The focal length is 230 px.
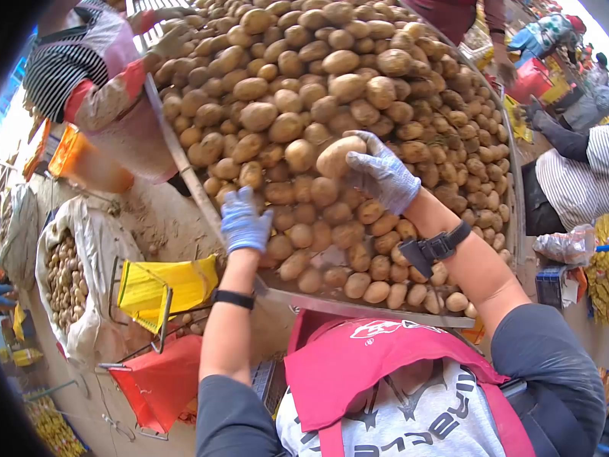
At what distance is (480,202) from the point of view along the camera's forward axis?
0.520m

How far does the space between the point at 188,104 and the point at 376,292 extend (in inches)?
24.61

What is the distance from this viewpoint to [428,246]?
1.000 ft

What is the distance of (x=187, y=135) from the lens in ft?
1.644

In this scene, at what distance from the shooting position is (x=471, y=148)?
0.519 m

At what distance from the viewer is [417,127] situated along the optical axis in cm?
43.7

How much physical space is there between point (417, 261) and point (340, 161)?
0.192 metres

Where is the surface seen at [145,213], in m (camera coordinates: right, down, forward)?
(-1.150, -0.106, 1.398)

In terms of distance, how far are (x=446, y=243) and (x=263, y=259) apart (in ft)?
1.144

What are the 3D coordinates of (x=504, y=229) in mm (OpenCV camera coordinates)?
(658, 5, 564)

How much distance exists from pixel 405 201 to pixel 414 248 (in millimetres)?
81

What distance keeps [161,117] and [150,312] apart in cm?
68.6

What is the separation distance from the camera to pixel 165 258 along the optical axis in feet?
4.457

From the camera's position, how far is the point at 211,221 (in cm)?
46.8

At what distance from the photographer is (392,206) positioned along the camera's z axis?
1.039ft

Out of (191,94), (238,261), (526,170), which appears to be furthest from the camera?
(526,170)

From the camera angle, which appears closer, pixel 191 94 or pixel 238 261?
pixel 238 261

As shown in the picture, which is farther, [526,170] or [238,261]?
[526,170]

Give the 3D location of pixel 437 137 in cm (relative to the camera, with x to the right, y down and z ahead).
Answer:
(32.7, -23.0, 48.6)

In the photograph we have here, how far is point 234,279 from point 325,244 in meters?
0.218

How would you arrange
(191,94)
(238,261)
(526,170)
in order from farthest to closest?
(526,170)
(191,94)
(238,261)

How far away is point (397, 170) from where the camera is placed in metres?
0.289
